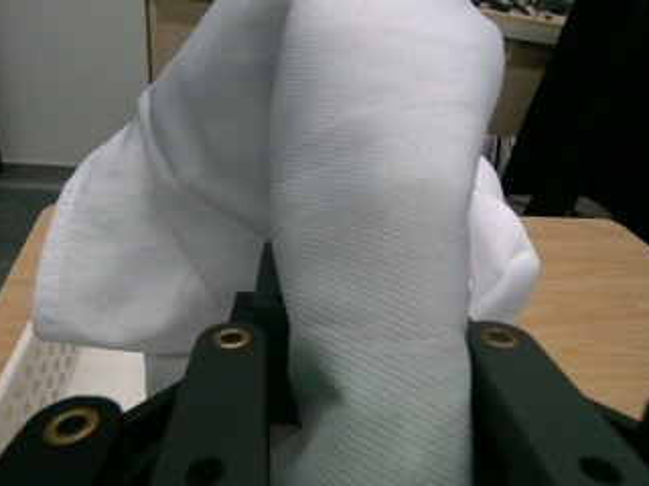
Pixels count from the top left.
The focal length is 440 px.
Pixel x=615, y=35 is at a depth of 1424 mm.
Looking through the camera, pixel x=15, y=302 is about 357 mm away.
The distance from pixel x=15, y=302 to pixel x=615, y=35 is 1730 mm.
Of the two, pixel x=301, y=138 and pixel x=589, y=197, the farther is pixel x=589, y=197.
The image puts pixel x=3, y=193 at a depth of 1456 mm.
